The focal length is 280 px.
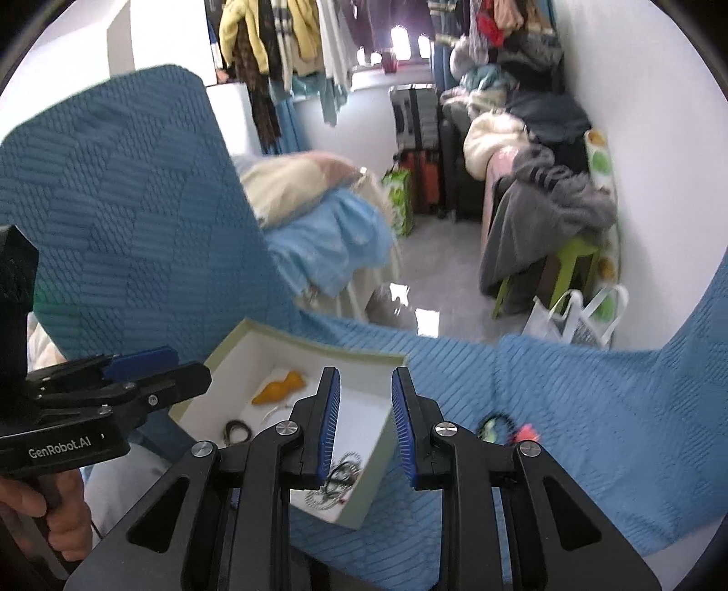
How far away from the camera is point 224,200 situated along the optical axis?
1.132ft

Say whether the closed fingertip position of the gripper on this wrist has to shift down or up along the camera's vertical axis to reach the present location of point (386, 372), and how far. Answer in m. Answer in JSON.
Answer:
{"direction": "down", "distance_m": 0.040}

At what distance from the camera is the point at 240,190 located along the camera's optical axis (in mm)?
366

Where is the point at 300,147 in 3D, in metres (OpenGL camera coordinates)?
(-0.534, 1.376, -2.156)

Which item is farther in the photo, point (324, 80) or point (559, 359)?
point (324, 80)

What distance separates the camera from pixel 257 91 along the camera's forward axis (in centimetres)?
108.5

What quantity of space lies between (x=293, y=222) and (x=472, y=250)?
1.07 meters

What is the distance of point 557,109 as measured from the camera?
708 millimetres

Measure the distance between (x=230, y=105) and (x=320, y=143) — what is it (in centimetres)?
89.5

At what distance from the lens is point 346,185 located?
0.68 m

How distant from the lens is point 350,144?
205.4 centimetres

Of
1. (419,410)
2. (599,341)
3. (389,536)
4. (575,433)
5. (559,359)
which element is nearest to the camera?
(419,410)

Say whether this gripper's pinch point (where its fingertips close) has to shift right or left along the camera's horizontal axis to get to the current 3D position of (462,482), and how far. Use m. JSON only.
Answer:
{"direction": "right", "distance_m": 0.024}

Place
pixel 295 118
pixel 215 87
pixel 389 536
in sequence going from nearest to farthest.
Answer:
pixel 389 536
pixel 215 87
pixel 295 118

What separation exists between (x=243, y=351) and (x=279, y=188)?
316 millimetres

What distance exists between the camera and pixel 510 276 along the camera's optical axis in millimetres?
827

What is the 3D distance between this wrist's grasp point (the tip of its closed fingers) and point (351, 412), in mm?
250

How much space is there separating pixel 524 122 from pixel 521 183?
0.45 meters

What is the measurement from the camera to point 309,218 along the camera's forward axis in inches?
22.30

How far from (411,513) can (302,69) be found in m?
1.70

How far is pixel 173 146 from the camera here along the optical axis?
0.846 ft

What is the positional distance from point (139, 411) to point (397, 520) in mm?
276

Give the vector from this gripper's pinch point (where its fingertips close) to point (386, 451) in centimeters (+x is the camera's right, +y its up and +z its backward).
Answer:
(2.4, -11.1, -12.1)

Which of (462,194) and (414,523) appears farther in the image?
(462,194)

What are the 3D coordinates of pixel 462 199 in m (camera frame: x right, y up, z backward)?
(0.577, 0.594, -1.455)

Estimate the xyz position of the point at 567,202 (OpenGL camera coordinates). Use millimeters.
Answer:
(521, 255, -530)

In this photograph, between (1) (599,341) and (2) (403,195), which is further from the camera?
(2) (403,195)
